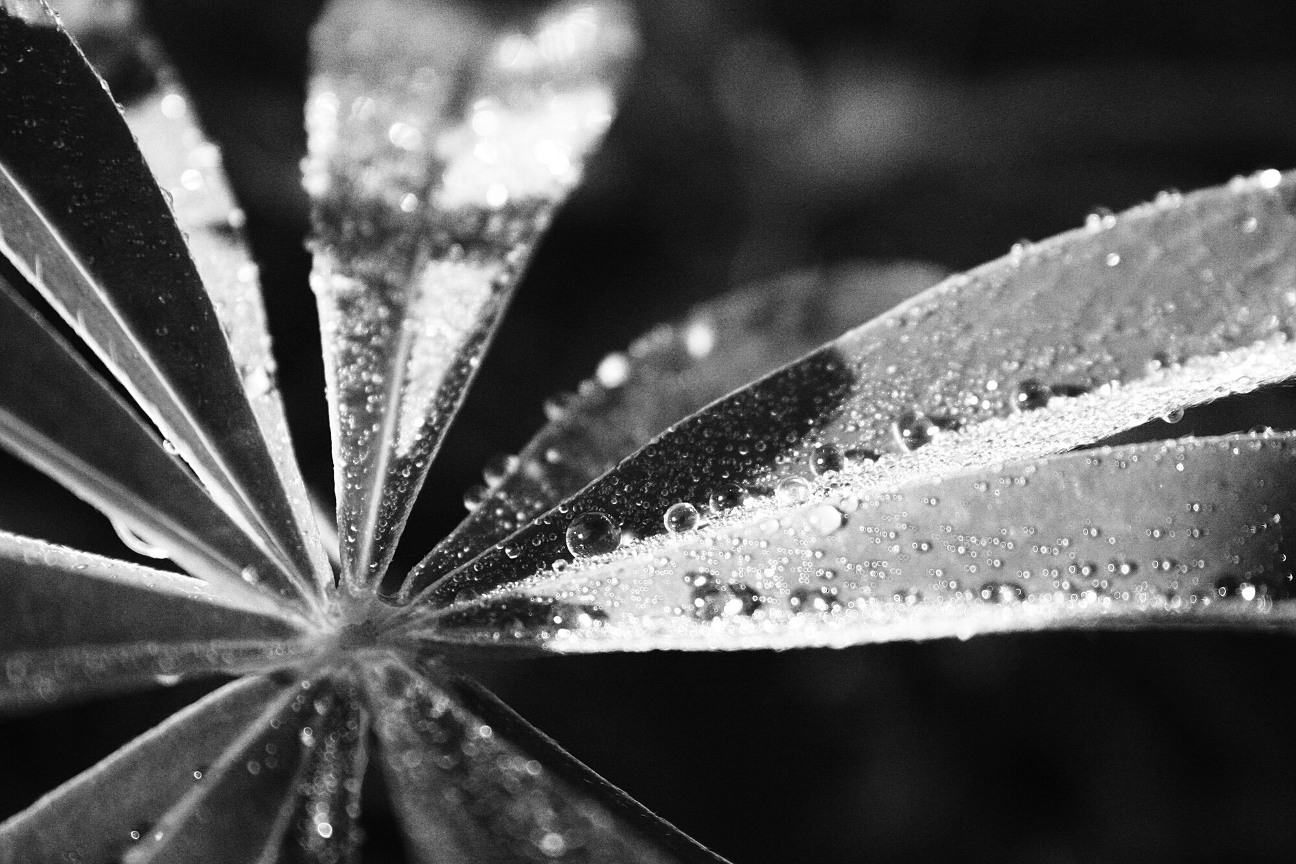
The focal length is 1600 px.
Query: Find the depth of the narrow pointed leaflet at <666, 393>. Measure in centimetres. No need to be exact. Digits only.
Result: 7
